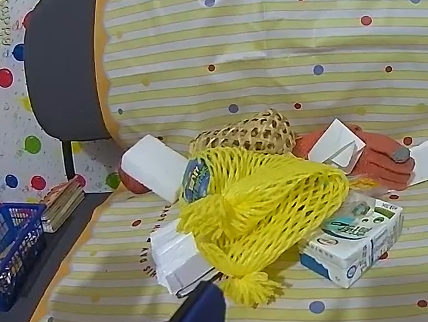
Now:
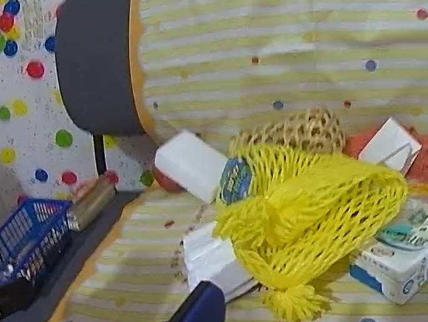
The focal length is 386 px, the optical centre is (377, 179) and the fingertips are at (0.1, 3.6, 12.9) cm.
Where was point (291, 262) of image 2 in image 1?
[245, 252]
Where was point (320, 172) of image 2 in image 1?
[271, 170]
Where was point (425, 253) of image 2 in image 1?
[365, 241]
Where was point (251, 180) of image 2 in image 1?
[210, 179]
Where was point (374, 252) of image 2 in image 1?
[320, 241]
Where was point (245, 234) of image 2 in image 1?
[205, 228]
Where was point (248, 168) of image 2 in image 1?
[207, 169]
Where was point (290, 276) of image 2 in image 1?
[245, 264]
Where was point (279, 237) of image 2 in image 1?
[235, 230]
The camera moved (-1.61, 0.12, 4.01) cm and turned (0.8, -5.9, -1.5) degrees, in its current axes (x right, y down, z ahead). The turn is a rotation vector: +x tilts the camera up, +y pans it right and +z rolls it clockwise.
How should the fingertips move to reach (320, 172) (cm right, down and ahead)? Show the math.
Same point in image 1: (271, 170)
Lens distortion: small
Corrected for the turn = (271, 170) rotated by (-0.8, 5.9, 1.5) degrees = (313, 173)
Disparity in x = 313 - 320 = -7 px, too small to triangulate
Estimated depth ≈ 32.8 cm
Right of the camera = (x - centre x) × depth / focal length = (320 - 377) × 32.8 / 386 = -4.8 cm
Down from the camera = (y - centre y) × depth / focal length = (172 - 179) × 32.8 / 386 = -0.6 cm
From the fingertips = (right, down, depth) - fingertips = (-4.8, -0.6, 32.8) - (0.1, 3.6, 12.9) = (-4.9, -4.2, 19.9) cm
Is that point where the fingertips would close? no
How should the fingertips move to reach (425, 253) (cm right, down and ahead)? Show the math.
Same point in image 1: (365, 241)
Lens distortion: small
Corrected for the turn = (365, 241) rotated by (-0.8, 5.9, 1.5) degrees = (403, 247)
Disparity in x = 403 - 425 = -22 px
Pixels from centre = 403 - 377 = 26 px
Depth = (focal length × move right - pixels from centre × move ahead) / disparity = (386 × (-1.61) - 26 × 4.01) / (-22) = (-621.46 - 104.26) / (-22) = -725.72 / (-22) = 33.0 cm
Right of the camera ≈ 4.1 cm
Down from the camera ≈ 6.5 cm
From the fingertips = (right, down, depth) - fingertips = (4.1, 6.5, 33.0) - (0.1, 3.6, 12.9) = (4.0, 2.9, 20.1) cm
Is that point where the fingertips would close? no
